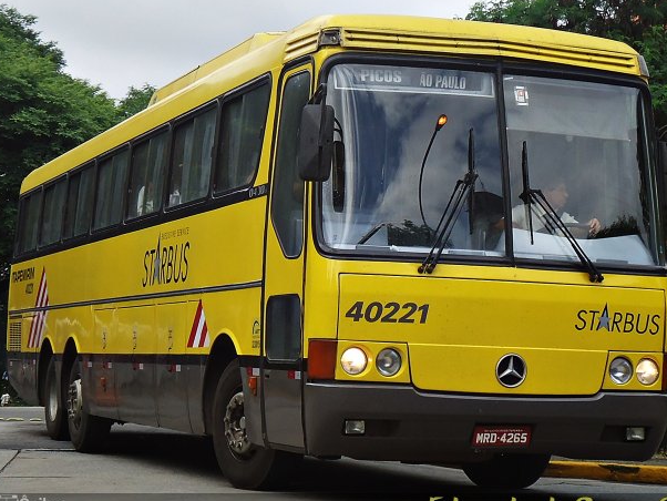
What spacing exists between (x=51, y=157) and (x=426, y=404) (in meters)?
34.1

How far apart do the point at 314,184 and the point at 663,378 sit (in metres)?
2.97

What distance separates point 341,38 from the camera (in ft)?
34.7

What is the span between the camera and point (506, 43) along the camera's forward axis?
10921 millimetres

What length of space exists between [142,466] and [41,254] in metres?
5.93

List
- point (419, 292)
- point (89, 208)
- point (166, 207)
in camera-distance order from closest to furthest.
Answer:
point (419, 292)
point (166, 207)
point (89, 208)

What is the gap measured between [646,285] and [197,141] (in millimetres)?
4585

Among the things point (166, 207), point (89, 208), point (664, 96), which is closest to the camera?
point (166, 207)

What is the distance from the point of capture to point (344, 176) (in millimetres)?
10329

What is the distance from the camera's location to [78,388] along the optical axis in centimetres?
1715

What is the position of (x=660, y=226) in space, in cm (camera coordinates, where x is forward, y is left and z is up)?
(1106, -246, 18)

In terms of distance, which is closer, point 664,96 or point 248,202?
point 248,202

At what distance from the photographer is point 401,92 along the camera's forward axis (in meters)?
10.6

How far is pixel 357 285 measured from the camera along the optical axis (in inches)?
399

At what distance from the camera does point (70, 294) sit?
17857 mm

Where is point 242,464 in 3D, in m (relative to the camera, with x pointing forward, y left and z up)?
(11.73, 0.73, -1.71)

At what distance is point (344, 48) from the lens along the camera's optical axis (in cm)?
1059

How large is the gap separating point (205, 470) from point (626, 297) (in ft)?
17.1

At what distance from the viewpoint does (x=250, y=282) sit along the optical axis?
11.5 m

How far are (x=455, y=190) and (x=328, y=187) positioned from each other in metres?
0.92

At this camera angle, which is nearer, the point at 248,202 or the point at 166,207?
the point at 248,202

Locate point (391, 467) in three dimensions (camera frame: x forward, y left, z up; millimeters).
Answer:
(15186, -600, -2235)

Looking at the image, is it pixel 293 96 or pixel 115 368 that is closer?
pixel 293 96
